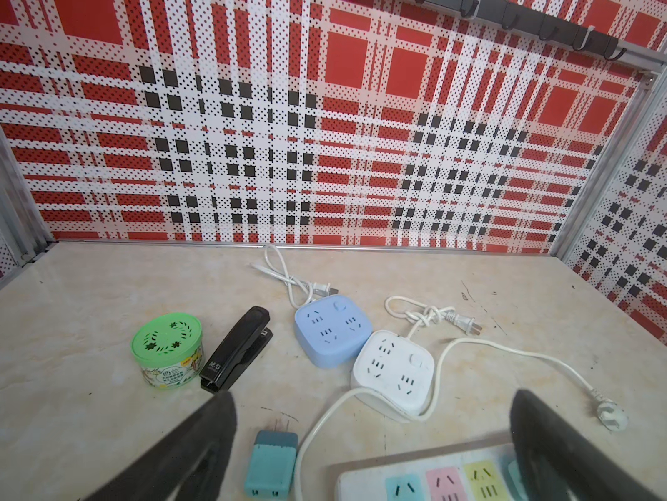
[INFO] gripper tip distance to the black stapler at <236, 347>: 12 in.
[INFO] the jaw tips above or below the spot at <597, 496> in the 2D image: Above.
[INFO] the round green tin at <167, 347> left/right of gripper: Left.
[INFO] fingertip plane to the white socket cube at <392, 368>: 8 in.
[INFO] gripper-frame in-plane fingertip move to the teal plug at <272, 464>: 4 in left, 8 in down.
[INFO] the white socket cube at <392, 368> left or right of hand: Right.
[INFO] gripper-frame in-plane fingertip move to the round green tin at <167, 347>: 9 in left, 6 in down.
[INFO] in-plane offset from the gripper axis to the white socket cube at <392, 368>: 1 in right, 8 in down.
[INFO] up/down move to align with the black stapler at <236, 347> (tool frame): 6 in down.
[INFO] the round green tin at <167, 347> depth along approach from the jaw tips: 7 in.
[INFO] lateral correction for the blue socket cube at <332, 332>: Left.
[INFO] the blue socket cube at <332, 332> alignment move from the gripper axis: 2 in left, 7 in down.
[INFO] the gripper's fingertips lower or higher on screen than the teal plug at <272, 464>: Higher.
